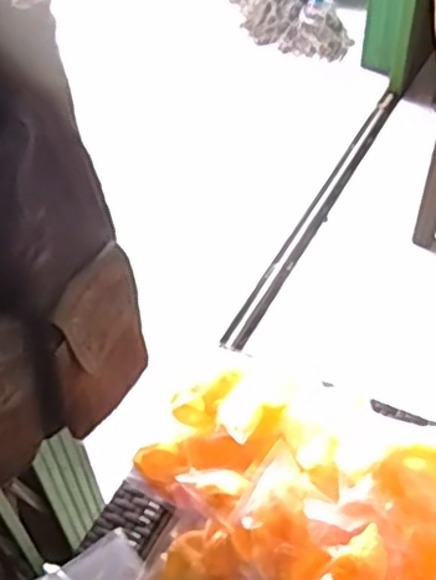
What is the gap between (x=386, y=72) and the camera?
76.26 inches

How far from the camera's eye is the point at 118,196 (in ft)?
5.476

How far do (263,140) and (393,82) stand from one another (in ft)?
1.172

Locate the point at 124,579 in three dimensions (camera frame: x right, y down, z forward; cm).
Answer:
(-8.8, 27.2, 67.6)

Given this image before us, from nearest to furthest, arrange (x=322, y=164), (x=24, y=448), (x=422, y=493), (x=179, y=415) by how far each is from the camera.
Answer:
(x=422, y=493), (x=24, y=448), (x=179, y=415), (x=322, y=164)

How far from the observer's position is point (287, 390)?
4.423 feet

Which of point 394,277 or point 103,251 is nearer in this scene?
point 103,251

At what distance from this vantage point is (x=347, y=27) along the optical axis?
7.226 feet

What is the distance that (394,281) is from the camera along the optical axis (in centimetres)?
156.0

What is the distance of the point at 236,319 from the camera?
1.479 m

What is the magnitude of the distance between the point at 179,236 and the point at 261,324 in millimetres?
305

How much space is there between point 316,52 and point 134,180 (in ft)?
2.324

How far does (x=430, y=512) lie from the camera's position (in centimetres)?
56.6

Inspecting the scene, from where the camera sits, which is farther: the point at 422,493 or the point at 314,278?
the point at 314,278

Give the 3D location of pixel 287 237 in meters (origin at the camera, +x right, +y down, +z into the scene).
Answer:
(0.157, -0.113, 1.663)

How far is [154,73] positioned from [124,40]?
20.2cm

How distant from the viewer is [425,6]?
68.58 inches

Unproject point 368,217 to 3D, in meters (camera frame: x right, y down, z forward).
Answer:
(0.343, -0.162, 1.686)

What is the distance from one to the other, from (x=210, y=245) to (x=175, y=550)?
3.421ft

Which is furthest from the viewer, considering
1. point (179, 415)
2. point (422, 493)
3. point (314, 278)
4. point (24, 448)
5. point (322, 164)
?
point (322, 164)

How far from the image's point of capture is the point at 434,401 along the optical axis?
130.5 centimetres

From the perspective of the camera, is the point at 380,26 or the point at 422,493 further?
the point at 380,26

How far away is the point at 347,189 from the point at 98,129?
2.000 feet
